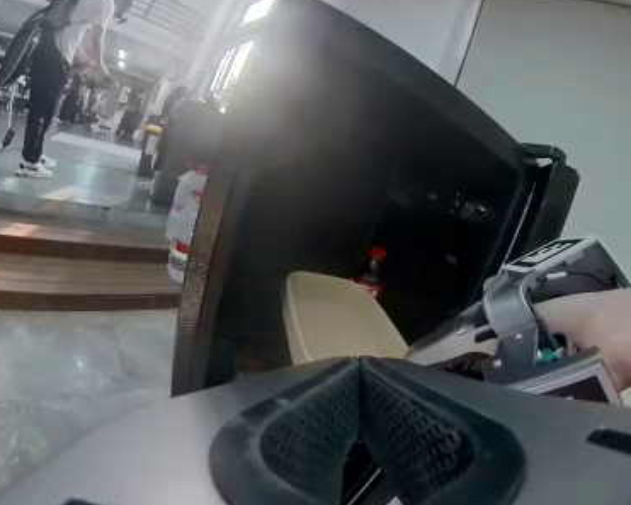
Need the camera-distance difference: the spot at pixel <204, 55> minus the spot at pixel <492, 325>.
354.1 cm
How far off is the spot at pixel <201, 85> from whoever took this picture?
366.8 cm
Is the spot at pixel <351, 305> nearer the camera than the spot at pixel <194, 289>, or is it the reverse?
The spot at pixel <194, 289>
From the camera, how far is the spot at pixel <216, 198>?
22.5 cm
